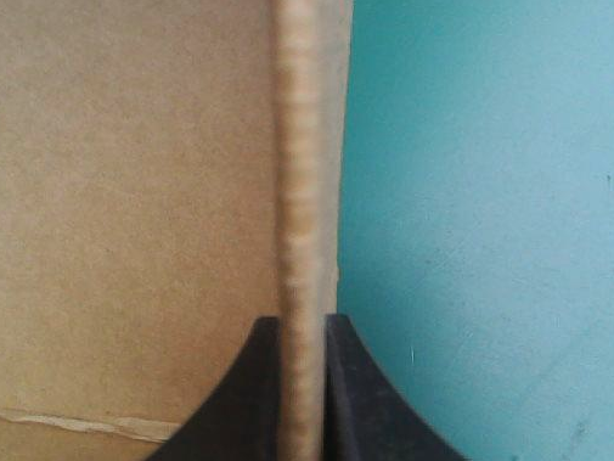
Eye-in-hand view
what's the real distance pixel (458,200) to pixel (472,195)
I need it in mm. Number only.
9
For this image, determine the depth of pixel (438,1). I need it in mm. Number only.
422
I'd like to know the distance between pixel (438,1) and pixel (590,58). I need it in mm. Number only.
108
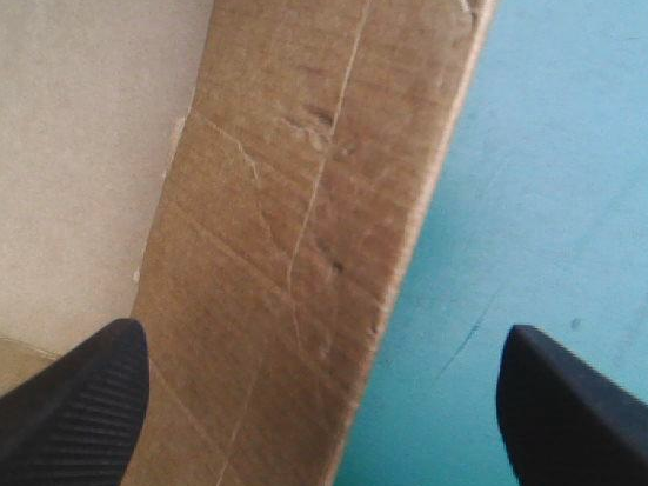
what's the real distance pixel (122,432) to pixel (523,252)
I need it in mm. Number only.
165
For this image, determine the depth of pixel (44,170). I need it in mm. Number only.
217
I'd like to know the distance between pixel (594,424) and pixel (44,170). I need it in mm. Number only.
201
